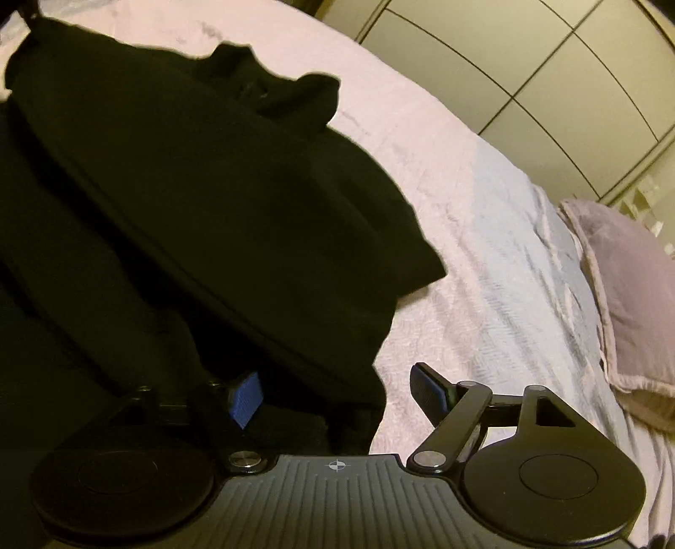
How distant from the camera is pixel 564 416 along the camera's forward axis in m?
0.068

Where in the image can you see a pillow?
(633, 296)

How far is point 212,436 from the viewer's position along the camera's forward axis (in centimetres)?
6.4

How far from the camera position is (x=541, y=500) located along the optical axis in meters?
0.039

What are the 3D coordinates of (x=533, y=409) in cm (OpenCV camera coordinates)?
(5.5, 3.3, 7.4)

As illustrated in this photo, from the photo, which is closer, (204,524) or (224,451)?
(204,524)

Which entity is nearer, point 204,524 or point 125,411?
point 204,524

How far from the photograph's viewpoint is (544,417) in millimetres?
75

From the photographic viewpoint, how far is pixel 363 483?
0.168 feet

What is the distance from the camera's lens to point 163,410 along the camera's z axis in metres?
0.074

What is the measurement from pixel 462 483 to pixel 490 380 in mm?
216

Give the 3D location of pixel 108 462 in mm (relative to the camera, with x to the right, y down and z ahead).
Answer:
(-49, 35, 45)

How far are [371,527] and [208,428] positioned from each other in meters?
0.046

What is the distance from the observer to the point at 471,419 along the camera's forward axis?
7.4cm

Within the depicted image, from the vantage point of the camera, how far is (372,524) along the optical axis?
41 millimetres

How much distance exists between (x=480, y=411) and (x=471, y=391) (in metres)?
0.013

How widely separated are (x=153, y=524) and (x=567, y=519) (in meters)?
0.069

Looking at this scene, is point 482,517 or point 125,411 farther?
point 125,411
